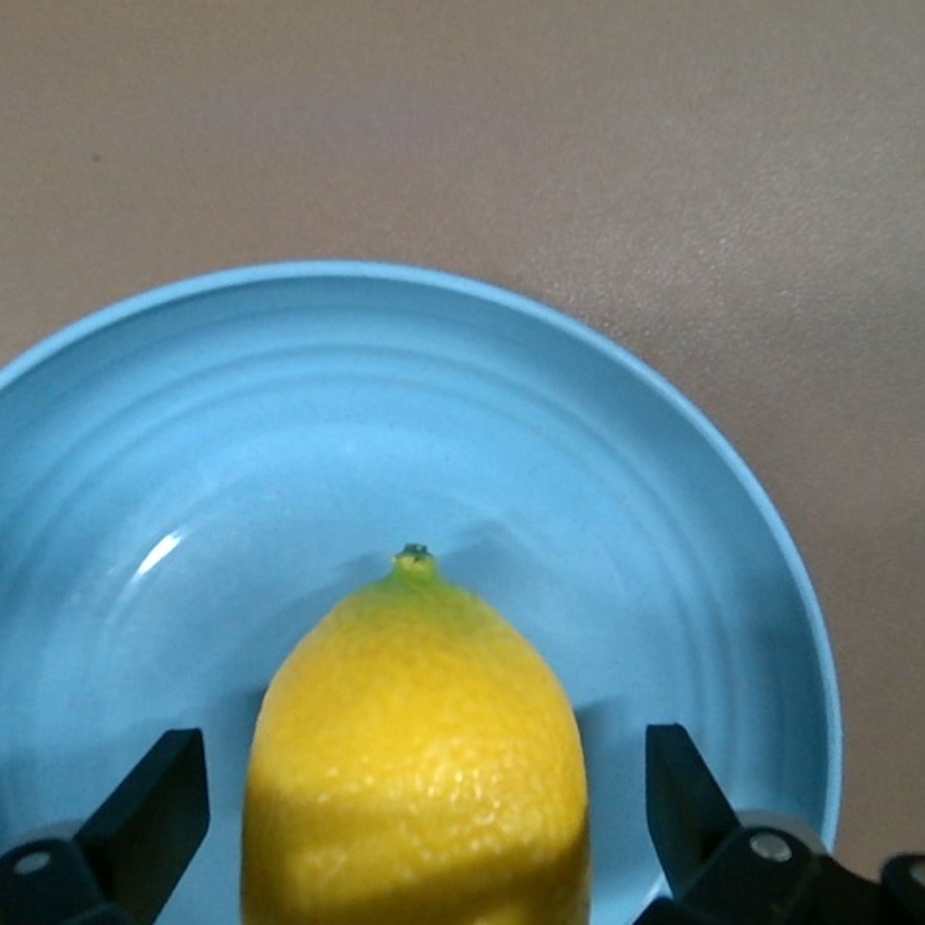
What's the camera's distance to the blue plate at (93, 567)?
about 14.9cm
fingertips—the lemon distance?
about 5.9cm
Do the fingers need to come up or go down in the wrist cam's view to aim at the blue plate?
up
How far do I shift left or right to line up with the blue plate?
left: 6.6cm
